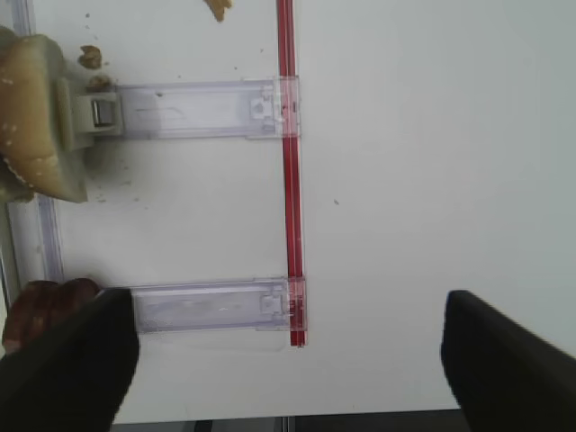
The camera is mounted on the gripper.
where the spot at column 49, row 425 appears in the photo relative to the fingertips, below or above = below
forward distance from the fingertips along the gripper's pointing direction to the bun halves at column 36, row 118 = 9.4 cm
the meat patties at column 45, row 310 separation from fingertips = 19.7 cm
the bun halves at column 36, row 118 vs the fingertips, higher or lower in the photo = higher
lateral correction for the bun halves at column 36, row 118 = 10.9 cm to the left
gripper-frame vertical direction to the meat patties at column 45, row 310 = down
